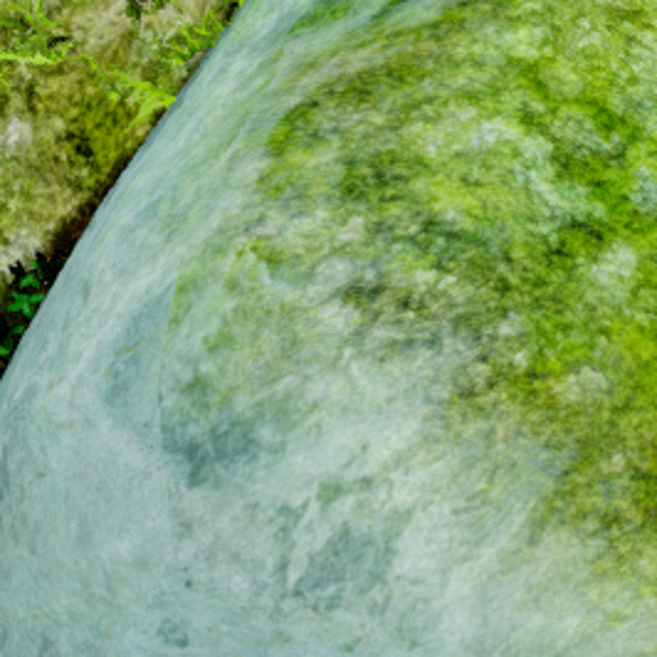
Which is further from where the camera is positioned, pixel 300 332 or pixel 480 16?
pixel 480 16

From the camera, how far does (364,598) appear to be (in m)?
1.68

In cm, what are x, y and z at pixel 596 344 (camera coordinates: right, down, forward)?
(61, 4, 176)

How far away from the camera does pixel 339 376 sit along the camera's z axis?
1.76 m

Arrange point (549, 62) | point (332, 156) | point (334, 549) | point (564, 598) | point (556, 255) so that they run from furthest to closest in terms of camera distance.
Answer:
point (549, 62)
point (332, 156)
point (556, 255)
point (334, 549)
point (564, 598)

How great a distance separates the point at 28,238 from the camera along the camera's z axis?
318cm

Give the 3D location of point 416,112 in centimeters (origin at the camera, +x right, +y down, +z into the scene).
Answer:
(23, -51, 204)

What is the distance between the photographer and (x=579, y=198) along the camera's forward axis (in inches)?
76.4

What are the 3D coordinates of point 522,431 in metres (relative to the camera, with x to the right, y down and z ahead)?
(0.43, 0.23, 1.67)

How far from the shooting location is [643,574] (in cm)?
158

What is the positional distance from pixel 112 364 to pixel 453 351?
2.70 feet

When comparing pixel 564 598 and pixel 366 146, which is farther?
pixel 366 146

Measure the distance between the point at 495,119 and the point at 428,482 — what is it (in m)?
0.92

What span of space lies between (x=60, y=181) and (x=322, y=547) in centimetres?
204

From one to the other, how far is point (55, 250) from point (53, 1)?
85cm

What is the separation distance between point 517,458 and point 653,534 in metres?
0.34

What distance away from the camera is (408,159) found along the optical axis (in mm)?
1966

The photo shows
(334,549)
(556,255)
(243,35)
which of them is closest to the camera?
(334,549)

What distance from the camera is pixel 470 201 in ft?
6.19

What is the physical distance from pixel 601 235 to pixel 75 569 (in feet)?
5.27

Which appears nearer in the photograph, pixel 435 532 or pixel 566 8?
pixel 435 532

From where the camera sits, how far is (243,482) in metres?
1.77

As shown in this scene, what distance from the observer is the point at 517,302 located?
5.83 feet
